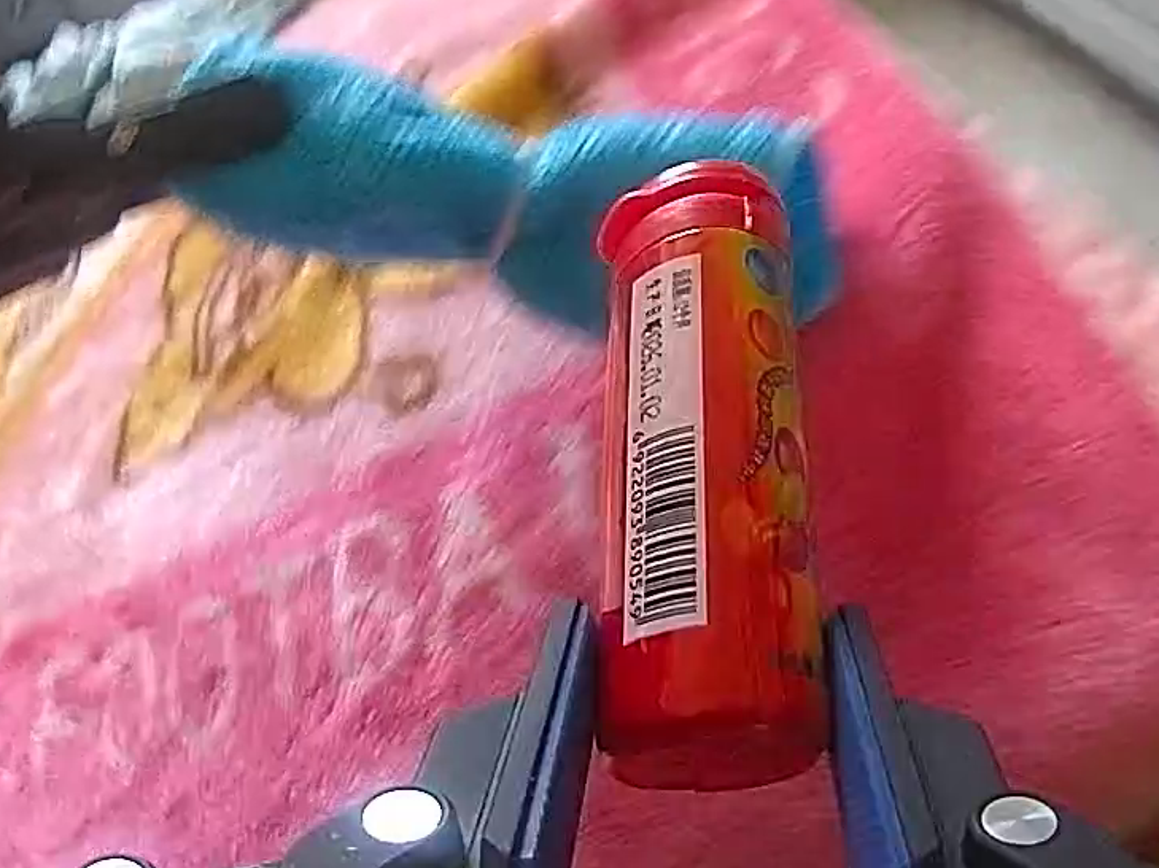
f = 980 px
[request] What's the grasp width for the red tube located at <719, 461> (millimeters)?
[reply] I'd say 26 mm.
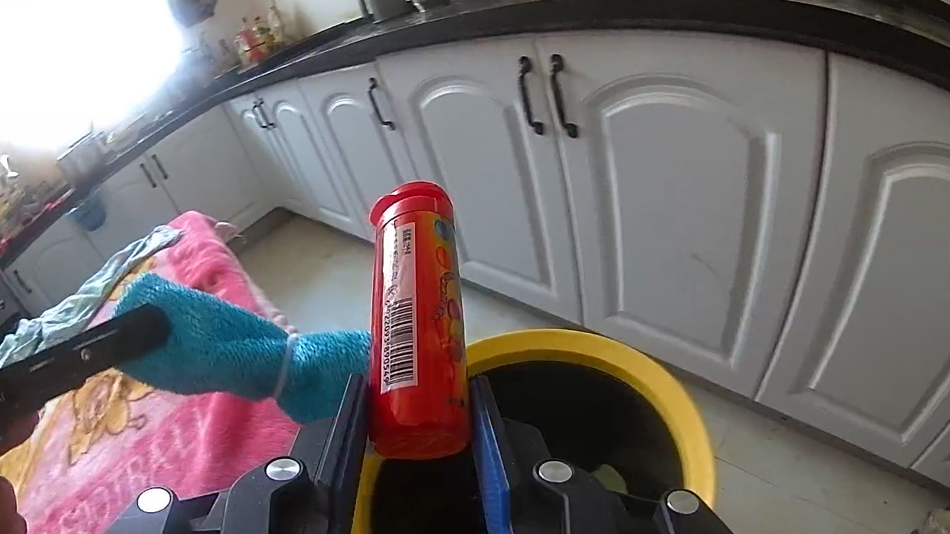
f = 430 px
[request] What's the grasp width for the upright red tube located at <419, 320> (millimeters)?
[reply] I'd say 27 mm.
